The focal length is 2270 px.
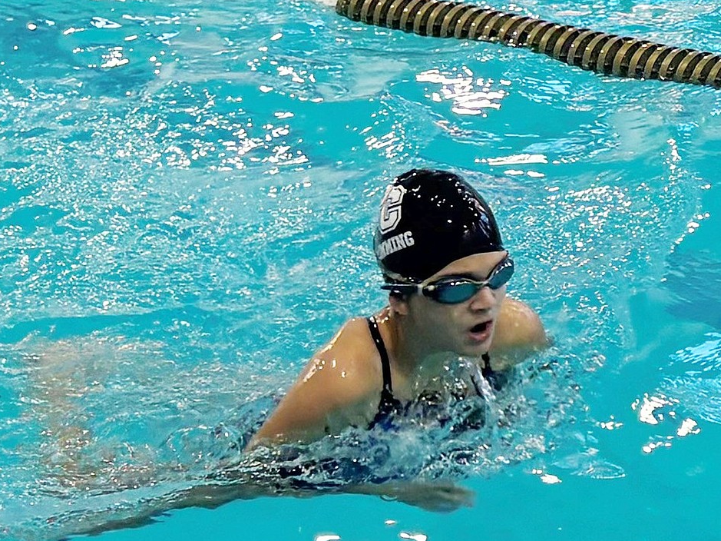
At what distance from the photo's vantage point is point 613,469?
6672 mm

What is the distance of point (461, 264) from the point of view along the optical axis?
5.88 m

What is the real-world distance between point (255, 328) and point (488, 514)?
6.35 ft

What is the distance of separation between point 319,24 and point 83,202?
388 centimetres

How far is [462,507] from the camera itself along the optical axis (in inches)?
252

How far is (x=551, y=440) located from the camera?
683 cm

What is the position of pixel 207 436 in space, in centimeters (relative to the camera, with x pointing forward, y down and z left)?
(697, 51, 47)

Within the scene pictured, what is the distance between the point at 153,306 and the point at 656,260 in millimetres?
1918

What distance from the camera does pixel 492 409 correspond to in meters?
6.70

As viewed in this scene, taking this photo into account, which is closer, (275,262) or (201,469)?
(201,469)

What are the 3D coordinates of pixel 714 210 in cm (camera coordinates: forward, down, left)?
(931, -25, -145)

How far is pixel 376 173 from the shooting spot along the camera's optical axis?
390 inches

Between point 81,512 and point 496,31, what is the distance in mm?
6700

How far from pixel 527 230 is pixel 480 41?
12.2 ft

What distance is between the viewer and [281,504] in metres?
6.44

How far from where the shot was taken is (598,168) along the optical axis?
9.85 meters

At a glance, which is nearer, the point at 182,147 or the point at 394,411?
the point at 394,411

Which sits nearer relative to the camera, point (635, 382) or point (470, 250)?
point (470, 250)

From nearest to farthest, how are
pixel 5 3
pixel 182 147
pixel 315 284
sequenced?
pixel 315 284 → pixel 182 147 → pixel 5 3

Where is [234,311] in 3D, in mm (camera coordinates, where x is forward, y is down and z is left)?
(8349, 151, 462)

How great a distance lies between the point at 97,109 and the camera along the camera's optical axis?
11084mm

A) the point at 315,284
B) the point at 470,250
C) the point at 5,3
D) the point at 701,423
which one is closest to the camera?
the point at 470,250

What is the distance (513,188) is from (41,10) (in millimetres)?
4867
